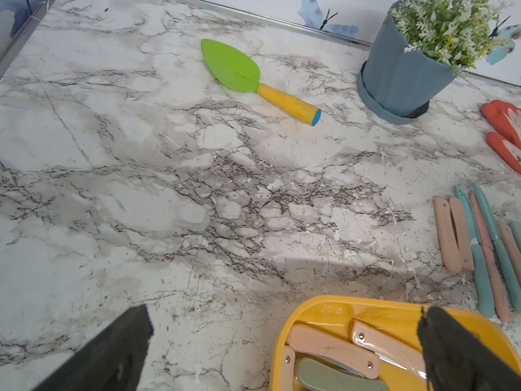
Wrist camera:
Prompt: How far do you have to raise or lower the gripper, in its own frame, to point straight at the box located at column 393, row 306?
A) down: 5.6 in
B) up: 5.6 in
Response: A

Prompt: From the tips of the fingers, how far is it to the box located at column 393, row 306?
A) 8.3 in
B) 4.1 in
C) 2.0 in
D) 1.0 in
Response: A

